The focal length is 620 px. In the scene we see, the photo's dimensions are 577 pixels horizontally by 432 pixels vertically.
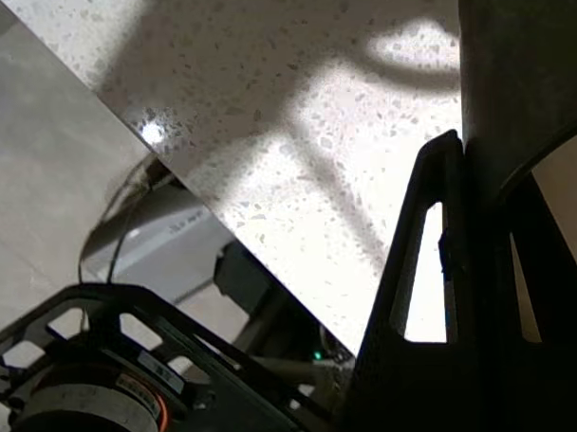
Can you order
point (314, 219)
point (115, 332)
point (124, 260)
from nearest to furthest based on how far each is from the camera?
point (314, 219) → point (115, 332) → point (124, 260)

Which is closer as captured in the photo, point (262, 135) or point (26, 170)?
point (262, 135)

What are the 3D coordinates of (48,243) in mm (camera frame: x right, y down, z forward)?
(-509, 55, 1492)

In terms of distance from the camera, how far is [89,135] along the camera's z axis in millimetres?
1315

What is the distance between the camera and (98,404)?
42.3 centimetres

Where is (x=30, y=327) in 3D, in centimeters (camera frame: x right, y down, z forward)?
(-16.6, 7.3, 45.8)

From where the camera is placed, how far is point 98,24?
0.250m

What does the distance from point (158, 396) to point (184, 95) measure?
261 mm

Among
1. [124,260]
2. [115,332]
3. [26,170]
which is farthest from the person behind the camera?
[26,170]

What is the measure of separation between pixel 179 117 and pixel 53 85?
1.090 metres

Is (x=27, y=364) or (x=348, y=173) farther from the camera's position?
(x=27, y=364)

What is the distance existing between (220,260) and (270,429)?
650mm

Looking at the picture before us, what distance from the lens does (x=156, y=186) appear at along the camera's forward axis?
3.677 feet

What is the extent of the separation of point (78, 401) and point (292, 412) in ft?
0.503

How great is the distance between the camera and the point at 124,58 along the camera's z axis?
0.843 feet

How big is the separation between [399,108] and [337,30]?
41 millimetres

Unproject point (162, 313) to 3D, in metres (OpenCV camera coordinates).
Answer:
(-0.081, 0.065, 0.448)

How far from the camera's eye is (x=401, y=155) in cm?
26.5

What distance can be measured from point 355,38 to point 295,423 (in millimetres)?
339

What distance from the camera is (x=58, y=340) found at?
0.454 m

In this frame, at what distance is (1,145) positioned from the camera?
4.460 feet

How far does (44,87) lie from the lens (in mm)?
1270

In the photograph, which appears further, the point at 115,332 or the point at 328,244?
the point at 115,332
